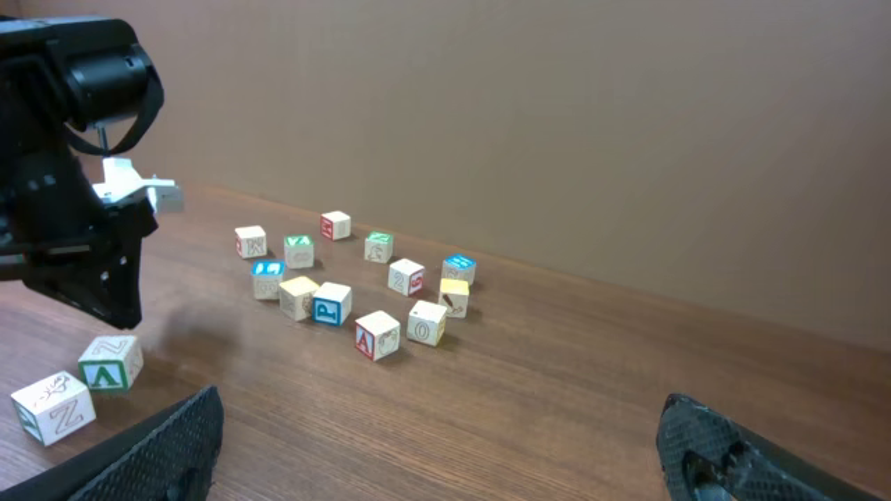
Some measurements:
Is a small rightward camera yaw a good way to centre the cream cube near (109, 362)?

No

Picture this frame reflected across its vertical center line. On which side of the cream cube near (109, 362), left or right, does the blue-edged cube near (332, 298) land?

Left

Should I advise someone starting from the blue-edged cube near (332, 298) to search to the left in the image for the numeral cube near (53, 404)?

Yes

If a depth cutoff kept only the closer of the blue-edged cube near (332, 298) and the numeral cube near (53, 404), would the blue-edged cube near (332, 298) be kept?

No

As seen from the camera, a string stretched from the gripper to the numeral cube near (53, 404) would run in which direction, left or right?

Left

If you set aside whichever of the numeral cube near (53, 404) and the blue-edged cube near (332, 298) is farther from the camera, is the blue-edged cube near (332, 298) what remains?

No

